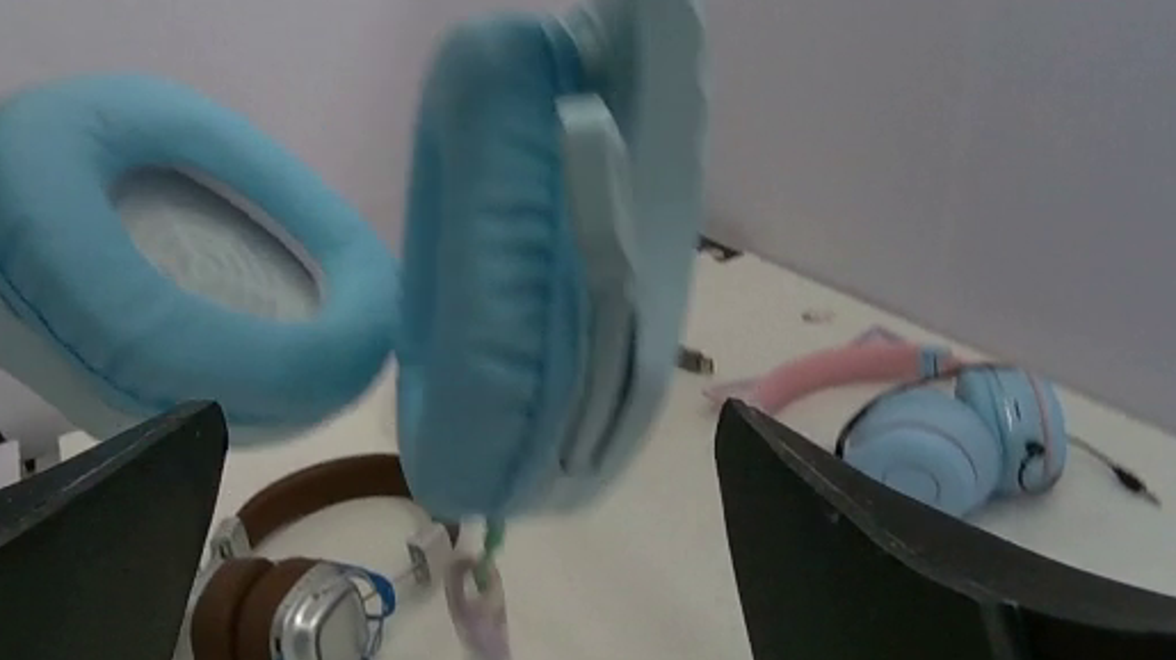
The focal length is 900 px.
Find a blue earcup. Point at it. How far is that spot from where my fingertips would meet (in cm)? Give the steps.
Where the fingertips would meet: pixel (467, 425), depth ~ 14.9 cm
Blue earcup: pixel (1015, 403), depth ~ 54.4 cm
Ahead = object depth - fingertip depth = 54.4 - 14.9 = 39.5 cm
Right of the fingertips ~ 31.9 cm
Down from the fingertips ~ 3.1 cm
Total distance = sqrt(ahead**2 + right**2 + down**2) = sqrt(39.5**2 + 31.9**2 + 3.1**2) = 50.9 cm
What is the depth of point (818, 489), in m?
0.11
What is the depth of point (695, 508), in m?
0.61
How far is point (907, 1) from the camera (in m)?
0.70
